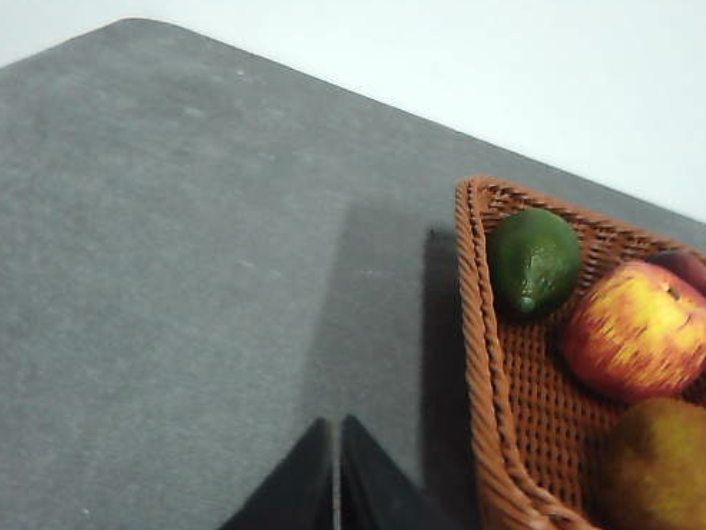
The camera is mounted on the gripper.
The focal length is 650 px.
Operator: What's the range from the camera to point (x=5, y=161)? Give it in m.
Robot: 0.372 m
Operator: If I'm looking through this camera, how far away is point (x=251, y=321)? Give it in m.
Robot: 0.329 m
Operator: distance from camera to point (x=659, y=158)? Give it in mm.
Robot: 732 mm
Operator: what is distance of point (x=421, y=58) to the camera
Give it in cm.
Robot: 69.0 cm
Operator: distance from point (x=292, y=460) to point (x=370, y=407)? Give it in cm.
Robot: 20.7 cm
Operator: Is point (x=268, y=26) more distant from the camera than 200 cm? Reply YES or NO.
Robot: NO
